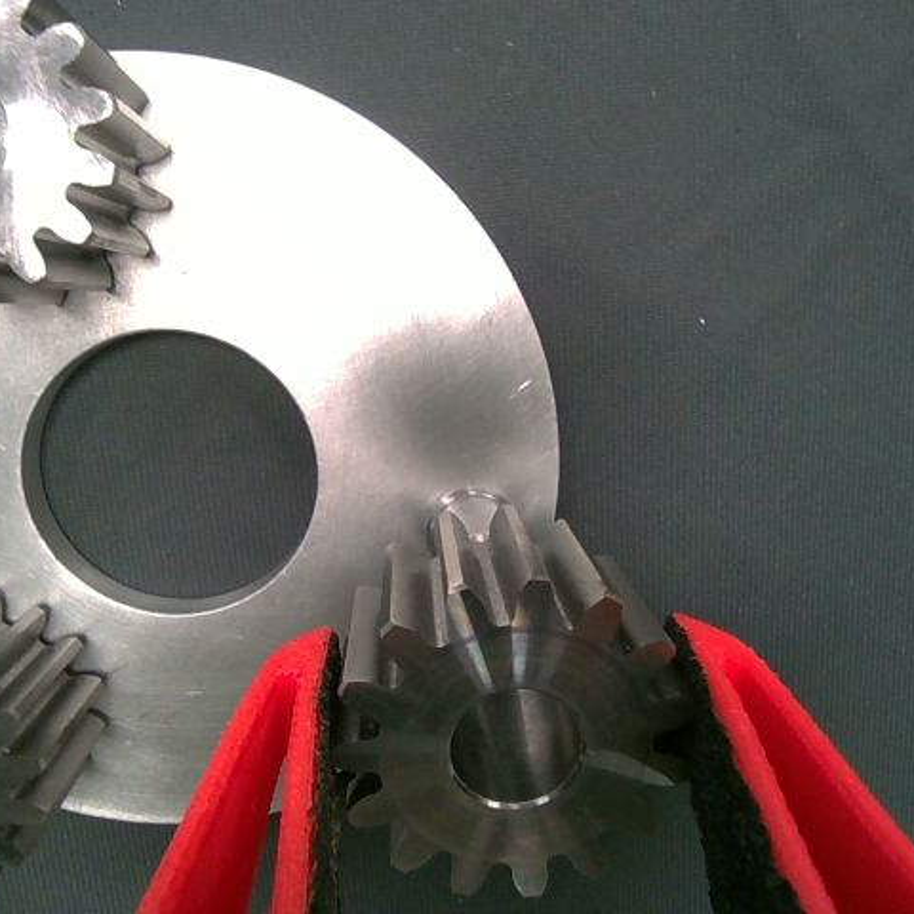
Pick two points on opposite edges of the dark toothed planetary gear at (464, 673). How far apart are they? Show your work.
Physical span ≈ 4.0 cm
Edges: (385, 588), (611, 831)
Span in pixels = √((611 − 385)² + (831 − 588)²) = 332 px
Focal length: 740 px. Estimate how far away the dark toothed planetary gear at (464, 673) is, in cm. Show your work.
Depth = focal length × physical span ÷ span in pixels = 740 × 4.0 ÷ 332 = 8.9 cm
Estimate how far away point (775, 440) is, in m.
0.15
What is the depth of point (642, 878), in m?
0.17
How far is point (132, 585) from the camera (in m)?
0.14
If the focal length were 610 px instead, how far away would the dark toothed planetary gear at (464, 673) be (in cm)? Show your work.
Depth = focal length × physical span ÷ span in pixels = 610 × 4.0 ÷ 332 = 7.3 cm
